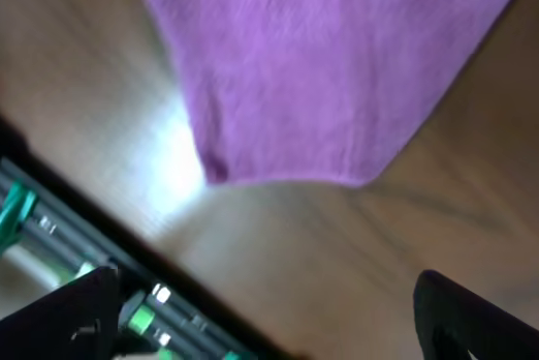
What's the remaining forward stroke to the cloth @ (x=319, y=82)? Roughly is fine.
16 centimeters
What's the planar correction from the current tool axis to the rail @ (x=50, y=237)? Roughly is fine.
19 centimeters left, then 11 centimeters down
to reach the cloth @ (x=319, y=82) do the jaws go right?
yes
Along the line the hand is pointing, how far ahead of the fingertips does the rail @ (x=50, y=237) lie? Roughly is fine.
17 centimeters
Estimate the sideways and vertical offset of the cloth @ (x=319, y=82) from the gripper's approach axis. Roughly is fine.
4 centimeters right, then 3 centimeters up
